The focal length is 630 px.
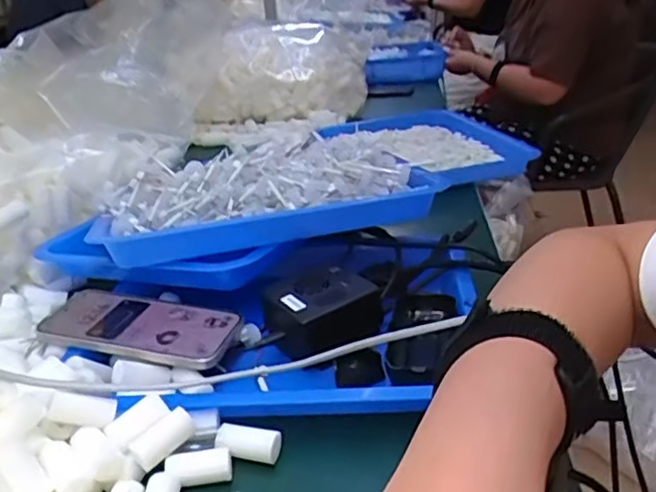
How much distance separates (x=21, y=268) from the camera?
0.65 meters

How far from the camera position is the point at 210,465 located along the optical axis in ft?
1.31

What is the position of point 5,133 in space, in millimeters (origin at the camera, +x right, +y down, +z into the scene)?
(-353, -123, 688)

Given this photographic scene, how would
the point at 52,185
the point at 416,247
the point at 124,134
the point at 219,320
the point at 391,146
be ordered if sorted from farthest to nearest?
1. the point at 391,146
2. the point at 124,134
3. the point at 52,185
4. the point at 416,247
5. the point at 219,320

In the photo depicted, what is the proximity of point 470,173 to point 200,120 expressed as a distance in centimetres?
60.4

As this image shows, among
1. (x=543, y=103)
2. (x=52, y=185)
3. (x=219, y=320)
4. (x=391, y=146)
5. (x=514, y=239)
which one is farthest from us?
(x=543, y=103)

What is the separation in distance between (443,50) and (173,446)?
5.475ft

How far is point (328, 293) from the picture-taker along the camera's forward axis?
0.51 m

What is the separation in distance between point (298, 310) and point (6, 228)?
31.4cm

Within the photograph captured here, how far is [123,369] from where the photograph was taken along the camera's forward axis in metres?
0.47

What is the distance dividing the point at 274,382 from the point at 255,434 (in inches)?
2.23

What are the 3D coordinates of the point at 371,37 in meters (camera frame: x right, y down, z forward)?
(0.129, -0.625, 1.885)

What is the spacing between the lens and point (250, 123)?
1.19 metres

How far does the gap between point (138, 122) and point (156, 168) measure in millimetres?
290

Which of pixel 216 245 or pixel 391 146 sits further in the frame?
pixel 391 146

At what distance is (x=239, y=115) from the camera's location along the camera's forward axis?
1221 mm

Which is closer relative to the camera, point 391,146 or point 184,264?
point 184,264

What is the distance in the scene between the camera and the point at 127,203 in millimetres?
637

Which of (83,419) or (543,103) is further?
(543,103)

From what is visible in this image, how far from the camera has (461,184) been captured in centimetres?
87.3

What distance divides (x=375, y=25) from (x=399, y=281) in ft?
5.68

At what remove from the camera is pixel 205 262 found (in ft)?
1.79

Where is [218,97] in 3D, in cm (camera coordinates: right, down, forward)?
(-20.8, -28.2, 120.0)
